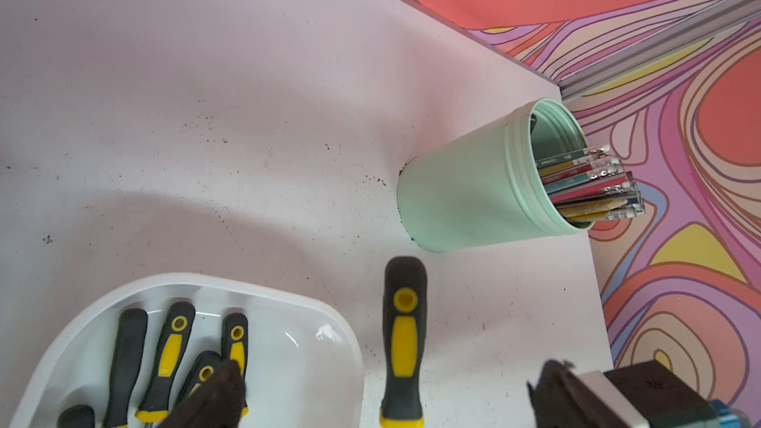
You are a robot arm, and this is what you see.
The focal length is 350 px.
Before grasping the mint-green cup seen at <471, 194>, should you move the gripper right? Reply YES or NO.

YES

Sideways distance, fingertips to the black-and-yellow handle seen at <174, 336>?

Measured sideways from the fingers, the position of the black-and-yellow handle seen at <174, 336> is 13.1 centimeters left.

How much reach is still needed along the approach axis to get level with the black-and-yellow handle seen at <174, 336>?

The axial distance from the jaws to the black-and-yellow handle seen at <174, 336> is 8.8 centimeters.

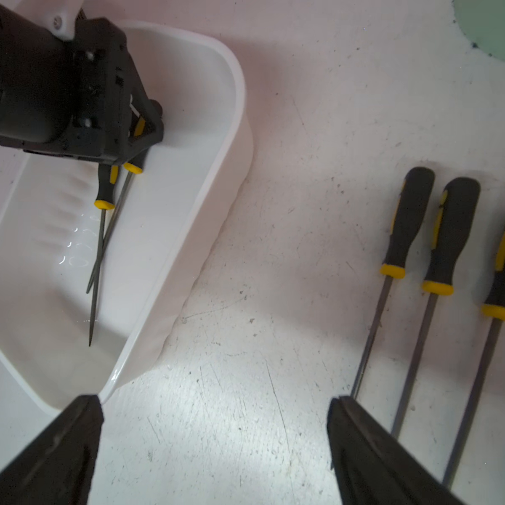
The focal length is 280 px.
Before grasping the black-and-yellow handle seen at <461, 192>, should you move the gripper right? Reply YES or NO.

YES

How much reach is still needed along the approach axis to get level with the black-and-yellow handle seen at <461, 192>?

The axial distance from the jaws to the black-and-yellow handle seen at <461, 192> is 9.3 centimeters.

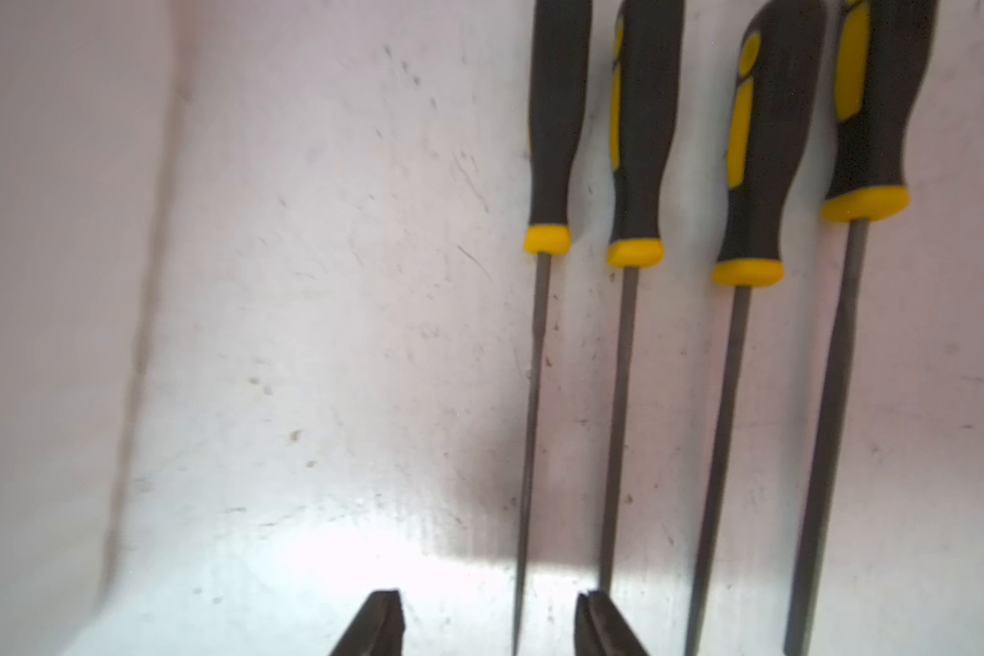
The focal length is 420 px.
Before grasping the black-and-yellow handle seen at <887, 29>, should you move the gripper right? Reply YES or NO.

YES

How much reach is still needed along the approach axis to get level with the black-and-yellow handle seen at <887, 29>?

The axial distance from the jaws to the black-and-yellow handle seen at <887, 29> is 5.8 centimeters.

